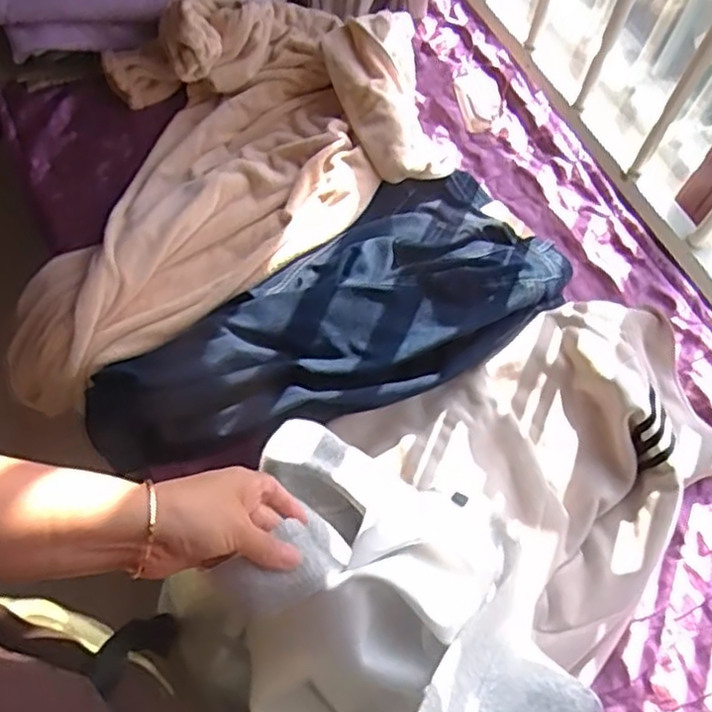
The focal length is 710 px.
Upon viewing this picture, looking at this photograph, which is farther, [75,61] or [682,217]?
[75,61]

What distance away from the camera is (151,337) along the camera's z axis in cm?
86.5

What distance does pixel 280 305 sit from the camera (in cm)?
82.2

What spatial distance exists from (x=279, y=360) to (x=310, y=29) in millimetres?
551

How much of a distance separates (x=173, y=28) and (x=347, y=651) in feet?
2.684

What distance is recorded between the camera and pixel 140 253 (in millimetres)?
858

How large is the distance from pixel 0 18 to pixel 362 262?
643 millimetres

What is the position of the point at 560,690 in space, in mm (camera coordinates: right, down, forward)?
(163, 266, 562)

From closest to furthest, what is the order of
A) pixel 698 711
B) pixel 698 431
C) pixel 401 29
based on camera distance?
pixel 698 711, pixel 698 431, pixel 401 29

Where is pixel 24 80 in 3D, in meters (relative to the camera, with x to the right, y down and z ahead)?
(-0.486, -0.404, 1.036)

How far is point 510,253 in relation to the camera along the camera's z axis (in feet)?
2.886

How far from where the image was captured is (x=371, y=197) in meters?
0.941

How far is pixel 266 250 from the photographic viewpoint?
2.916 ft

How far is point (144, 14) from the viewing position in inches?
39.89

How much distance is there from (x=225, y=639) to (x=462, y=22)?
977mm

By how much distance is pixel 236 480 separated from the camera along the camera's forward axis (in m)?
0.454

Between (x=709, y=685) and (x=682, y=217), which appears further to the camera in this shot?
(x=682, y=217)

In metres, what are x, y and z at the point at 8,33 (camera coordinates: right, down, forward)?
(-0.497, -0.462, 1.011)

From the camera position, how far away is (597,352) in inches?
33.02

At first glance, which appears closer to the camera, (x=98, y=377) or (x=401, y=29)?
(x=98, y=377)

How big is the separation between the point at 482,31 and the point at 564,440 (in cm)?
68.0

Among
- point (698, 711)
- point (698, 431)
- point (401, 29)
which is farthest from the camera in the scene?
point (401, 29)

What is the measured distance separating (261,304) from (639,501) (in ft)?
1.575
